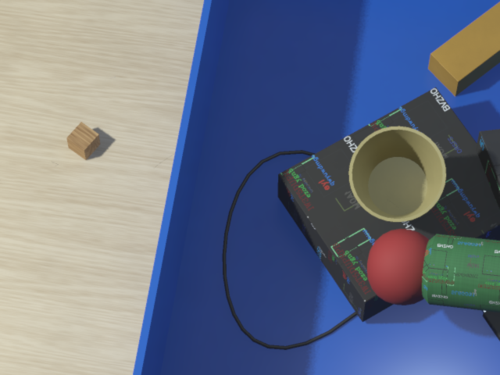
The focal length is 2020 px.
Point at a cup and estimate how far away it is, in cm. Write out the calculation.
Pixel: (397, 173)
Edges: (349, 174), (445, 174)
Apparent span = 445 − 349 = 96 px
Physical span ≈ 9.0 cm
Depth = focal length × physical span ÷ apparent span = 2020 × 9.0 ÷ 96 = 189.4 cm
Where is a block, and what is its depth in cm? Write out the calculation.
Pixel: (83, 141)
Edges: (72, 131), (94, 150)
Apparent span = √((94 − 72)² + (150 − 131)²) = 29 px
Physical span ≈ 3.1 cm
Depth = focal length × physical span ÷ apparent span = 2020 × 3.1 ÷ 29 = 215.9 cm
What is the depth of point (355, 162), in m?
1.92
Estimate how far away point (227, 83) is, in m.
2.10
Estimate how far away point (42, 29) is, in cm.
213.6
